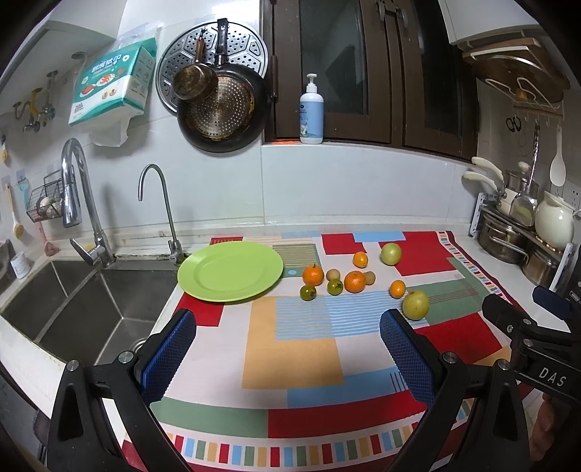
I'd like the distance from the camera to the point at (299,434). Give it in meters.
about 0.177 m
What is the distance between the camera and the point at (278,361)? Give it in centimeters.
about 27.0 cm
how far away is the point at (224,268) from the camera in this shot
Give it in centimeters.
about 46.4 cm
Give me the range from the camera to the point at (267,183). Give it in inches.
about 21.4 in
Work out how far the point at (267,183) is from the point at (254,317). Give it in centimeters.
about 33.8 cm
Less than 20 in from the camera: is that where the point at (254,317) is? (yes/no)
yes
